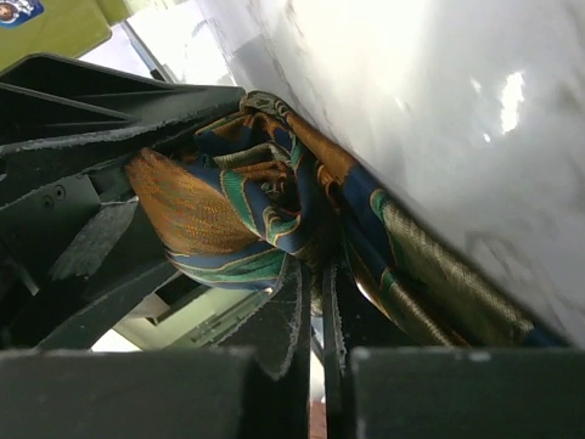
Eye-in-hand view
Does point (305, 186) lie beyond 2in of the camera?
yep

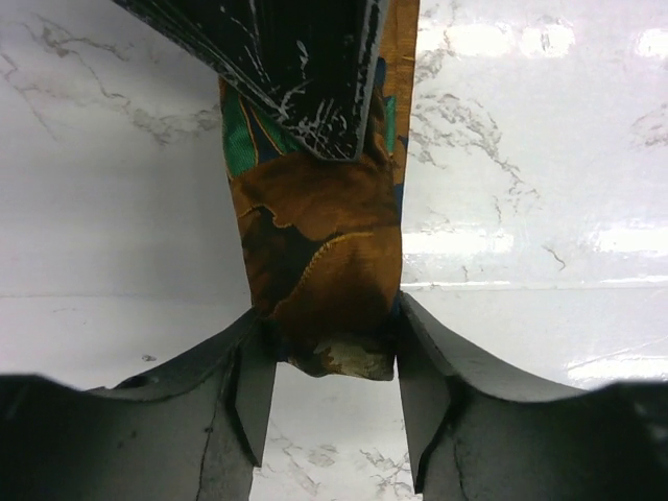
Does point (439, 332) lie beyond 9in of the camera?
nope

